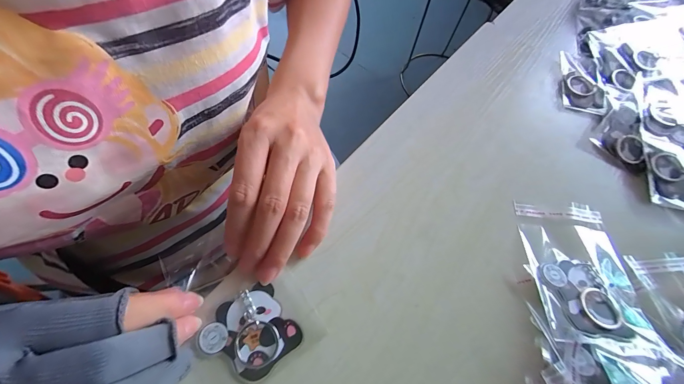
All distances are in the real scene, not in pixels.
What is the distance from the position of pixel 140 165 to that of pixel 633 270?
0.352 meters

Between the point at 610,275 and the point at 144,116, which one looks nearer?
the point at 144,116

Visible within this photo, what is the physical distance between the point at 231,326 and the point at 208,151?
0.427ft

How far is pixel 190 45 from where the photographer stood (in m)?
0.175

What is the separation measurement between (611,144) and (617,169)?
23mm

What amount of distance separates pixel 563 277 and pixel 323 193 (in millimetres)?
177

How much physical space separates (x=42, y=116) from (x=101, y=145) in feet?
0.090

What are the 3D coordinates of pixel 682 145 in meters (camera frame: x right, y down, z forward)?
(0.295, -0.041, 0.261)

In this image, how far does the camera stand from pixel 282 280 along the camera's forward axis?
0.196 m

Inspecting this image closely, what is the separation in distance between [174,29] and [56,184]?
0.354ft

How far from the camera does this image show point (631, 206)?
0.251m

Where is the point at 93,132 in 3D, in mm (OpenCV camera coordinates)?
(-139, -34, 169)

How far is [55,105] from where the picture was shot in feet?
0.503

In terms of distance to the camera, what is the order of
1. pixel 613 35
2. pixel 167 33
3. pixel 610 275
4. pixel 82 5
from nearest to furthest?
1. pixel 82 5
2. pixel 167 33
3. pixel 610 275
4. pixel 613 35

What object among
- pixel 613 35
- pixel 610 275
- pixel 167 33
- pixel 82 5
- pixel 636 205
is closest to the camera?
pixel 82 5

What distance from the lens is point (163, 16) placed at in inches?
6.35

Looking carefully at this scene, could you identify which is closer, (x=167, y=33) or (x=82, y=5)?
(x=82, y=5)

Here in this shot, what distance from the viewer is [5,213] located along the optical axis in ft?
0.519

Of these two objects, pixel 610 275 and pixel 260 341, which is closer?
pixel 260 341

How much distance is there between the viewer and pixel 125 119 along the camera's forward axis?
0.577ft

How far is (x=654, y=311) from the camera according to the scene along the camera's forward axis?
207 millimetres

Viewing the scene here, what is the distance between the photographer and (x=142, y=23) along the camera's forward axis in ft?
0.521

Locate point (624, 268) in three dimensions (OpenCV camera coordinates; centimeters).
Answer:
(20.8, 5.6, 22.1)
